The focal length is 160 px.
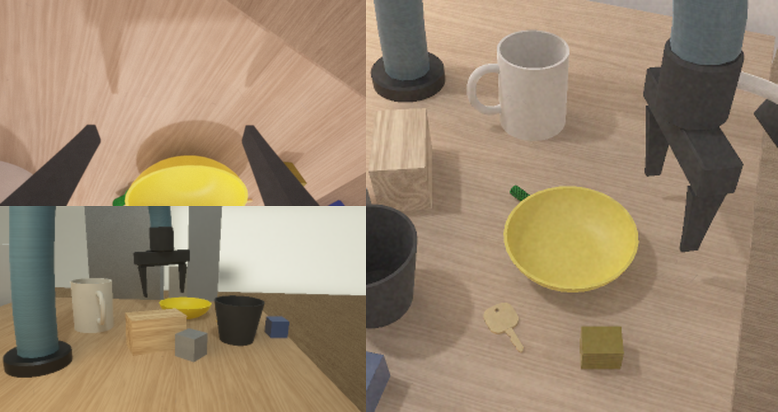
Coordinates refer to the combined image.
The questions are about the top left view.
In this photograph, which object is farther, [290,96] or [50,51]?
[290,96]

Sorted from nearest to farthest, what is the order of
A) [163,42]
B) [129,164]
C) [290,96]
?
[163,42] < [290,96] < [129,164]

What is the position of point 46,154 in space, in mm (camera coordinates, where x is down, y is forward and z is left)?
(54, 171, 143)

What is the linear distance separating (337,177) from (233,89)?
8.14 inches

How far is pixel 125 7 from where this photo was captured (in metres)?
0.104

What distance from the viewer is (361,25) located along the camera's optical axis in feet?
2.814

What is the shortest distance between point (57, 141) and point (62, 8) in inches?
4.85

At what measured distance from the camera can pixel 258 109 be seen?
0.493 feet

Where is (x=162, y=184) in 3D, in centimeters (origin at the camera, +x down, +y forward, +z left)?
(10.0, 20.0, 2.6)

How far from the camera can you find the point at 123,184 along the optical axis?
0.670 feet

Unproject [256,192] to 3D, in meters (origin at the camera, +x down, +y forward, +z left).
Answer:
(0.124, 0.226, -0.102)

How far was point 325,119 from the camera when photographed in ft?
0.523

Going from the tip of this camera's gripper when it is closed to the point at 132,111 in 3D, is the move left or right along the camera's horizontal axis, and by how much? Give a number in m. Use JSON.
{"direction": "left", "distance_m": 0.036}

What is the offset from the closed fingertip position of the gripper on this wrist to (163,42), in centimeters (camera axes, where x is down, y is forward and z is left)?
(-6.4, 0.0, 0.5)

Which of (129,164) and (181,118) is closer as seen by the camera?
(181,118)

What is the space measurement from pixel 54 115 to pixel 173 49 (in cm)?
12.0

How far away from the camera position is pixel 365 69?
39.19 inches

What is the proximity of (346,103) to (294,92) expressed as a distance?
55mm

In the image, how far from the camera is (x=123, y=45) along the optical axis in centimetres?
11.6

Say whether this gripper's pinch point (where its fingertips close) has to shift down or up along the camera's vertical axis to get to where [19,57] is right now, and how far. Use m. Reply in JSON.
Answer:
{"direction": "up", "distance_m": 0.054}

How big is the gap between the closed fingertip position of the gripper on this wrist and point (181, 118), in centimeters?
3.8

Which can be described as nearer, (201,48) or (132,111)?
(201,48)

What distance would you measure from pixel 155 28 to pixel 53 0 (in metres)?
0.063

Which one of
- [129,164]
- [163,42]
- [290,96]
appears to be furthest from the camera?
[129,164]

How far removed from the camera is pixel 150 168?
14.8 centimetres

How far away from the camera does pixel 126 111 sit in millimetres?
146

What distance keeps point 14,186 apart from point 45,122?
86 millimetres
